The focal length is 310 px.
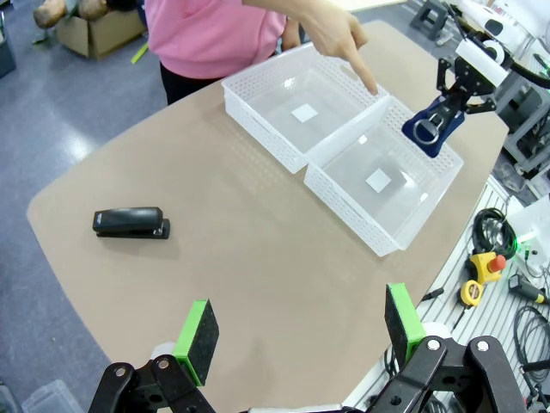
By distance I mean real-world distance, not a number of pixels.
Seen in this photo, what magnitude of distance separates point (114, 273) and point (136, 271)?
0.04m

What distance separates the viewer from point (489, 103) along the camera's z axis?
0.41 metres

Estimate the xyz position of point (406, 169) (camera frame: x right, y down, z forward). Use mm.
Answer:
(277, -89, 622)

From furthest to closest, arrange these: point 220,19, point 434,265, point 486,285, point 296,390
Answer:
point 486,285 → point 220,19 → point 434,265 → point 296,390

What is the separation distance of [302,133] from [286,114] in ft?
0.19

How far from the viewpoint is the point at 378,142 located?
0.64 m

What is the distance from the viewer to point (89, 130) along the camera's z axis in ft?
5.15

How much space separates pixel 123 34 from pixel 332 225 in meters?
2.14

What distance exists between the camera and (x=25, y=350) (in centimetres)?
102.6

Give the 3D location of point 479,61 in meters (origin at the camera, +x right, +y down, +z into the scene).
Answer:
(0.266, -0.197, 0.315)

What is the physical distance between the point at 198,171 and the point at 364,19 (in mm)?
3021

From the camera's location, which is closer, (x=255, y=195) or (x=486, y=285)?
(x=255, y=195)

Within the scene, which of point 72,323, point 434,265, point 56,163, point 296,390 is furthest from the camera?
point 56,163

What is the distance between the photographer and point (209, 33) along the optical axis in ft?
1.98

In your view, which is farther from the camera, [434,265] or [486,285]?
[486,285]

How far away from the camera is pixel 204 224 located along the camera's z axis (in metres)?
0.49

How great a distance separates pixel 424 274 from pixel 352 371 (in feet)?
0.73

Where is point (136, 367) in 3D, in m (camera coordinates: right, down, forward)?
(-0.198, 0.221, 0.373)

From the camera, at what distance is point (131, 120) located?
164.5 cm

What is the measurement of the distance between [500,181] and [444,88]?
2.16m

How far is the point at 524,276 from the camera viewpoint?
71.5 cm

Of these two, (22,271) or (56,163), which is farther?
(56,163)

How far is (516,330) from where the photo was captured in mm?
648
